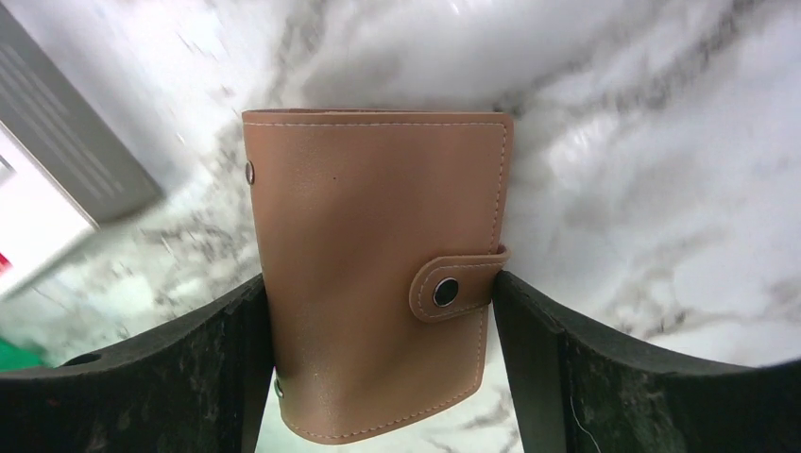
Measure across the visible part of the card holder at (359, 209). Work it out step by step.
Real span ≈ 7.0 cm
Opposite edges: (264, 277), (494, 277)
Span in pixels = 494 - 264 = 230 px
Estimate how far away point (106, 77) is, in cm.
13.9
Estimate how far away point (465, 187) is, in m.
0.117
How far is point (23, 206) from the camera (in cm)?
12.2
